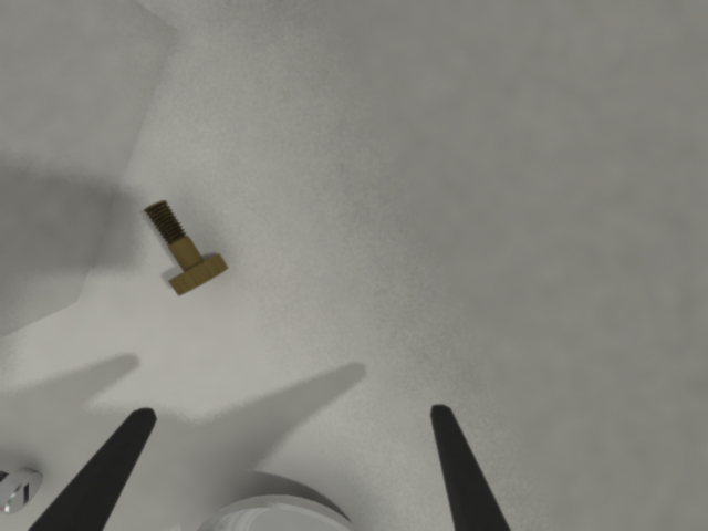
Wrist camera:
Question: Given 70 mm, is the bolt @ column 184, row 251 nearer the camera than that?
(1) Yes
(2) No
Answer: 2

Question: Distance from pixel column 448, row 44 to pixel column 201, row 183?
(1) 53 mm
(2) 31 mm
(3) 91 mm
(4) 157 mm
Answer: 3

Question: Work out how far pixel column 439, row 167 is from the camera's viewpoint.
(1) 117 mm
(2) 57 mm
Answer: 1

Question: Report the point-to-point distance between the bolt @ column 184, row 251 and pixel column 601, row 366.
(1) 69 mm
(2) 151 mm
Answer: 2

